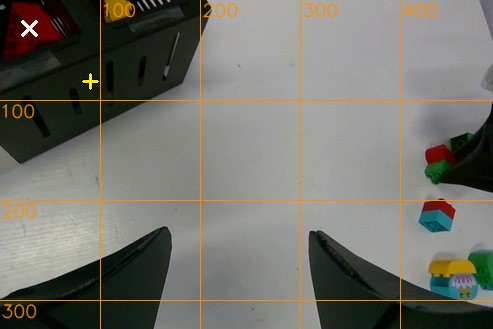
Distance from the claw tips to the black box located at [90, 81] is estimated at 18 cm.
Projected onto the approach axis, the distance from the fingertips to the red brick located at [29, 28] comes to 17 cm.
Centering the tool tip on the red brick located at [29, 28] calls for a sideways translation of 17 cm left.
